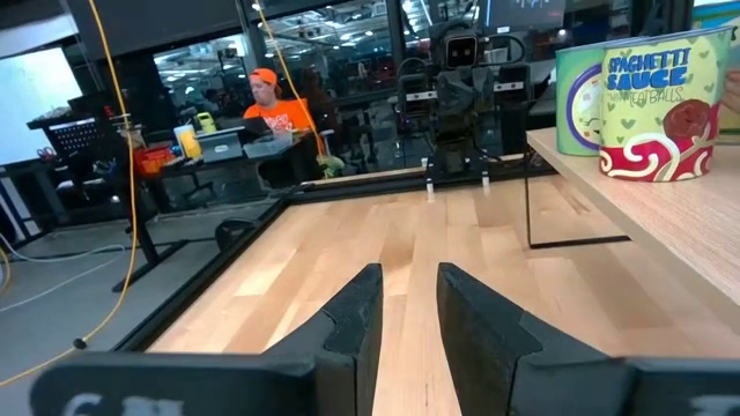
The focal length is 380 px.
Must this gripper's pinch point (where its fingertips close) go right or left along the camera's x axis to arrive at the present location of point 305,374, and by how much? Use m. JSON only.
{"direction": "left", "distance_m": 0.017}

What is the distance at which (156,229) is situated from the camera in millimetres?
3711

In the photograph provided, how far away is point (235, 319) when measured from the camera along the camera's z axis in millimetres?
450

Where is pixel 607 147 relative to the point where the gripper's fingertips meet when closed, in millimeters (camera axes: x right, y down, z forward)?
(153, -64, 149)

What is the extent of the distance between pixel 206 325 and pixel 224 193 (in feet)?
12.36

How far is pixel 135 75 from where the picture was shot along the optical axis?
3451mm

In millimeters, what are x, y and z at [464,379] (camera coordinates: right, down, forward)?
(20, 37, 82)

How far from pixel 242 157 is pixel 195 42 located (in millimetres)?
2052

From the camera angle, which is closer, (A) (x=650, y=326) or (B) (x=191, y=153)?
(A) (x=650, y=326)

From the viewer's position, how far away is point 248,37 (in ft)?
10.94

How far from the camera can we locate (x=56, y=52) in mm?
3031

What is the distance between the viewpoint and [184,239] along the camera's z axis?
3.32 meters

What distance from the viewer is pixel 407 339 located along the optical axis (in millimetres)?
367

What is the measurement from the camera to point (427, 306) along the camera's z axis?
1.340ft

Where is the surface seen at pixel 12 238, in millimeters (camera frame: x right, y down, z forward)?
(-3538, 262, 3627)

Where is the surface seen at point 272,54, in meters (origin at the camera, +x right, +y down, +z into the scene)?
(-0.917, -1.424, 3.377)

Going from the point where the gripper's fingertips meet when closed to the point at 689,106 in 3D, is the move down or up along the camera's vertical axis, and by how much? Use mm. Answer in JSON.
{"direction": "up", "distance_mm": 81}

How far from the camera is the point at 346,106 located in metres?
3.44

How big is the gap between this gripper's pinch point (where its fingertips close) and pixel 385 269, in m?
0.39

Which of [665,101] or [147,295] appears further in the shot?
[147,295]

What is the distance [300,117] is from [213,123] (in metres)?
0.67

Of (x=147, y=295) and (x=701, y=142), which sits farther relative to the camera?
(x=147, y=295)

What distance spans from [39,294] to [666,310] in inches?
146.61

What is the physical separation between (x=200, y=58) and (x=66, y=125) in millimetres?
1705

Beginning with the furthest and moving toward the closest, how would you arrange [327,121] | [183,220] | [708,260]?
[183,220] > [327,121] > [708,260]

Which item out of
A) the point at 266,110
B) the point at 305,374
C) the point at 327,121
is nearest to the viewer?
the point at 305,374

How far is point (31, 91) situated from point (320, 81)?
2.41 meters
